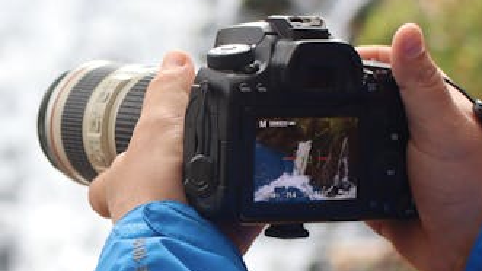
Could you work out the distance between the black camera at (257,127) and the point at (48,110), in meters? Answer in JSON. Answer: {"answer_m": 0.262}
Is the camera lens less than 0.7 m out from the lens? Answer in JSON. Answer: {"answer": false}
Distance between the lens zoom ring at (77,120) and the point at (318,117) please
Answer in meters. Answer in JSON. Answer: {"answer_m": 0.228}
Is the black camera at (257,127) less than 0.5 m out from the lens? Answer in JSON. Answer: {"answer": false}
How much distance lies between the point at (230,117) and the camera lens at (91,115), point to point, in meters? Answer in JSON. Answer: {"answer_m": 0.203}
